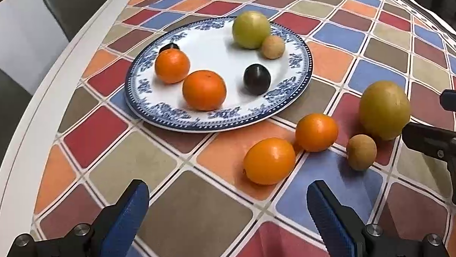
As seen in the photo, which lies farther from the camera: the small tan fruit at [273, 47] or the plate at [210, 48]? the plate
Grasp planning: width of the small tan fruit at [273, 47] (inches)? 1.1 inches
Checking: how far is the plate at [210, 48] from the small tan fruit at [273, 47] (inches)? 3.4 inches
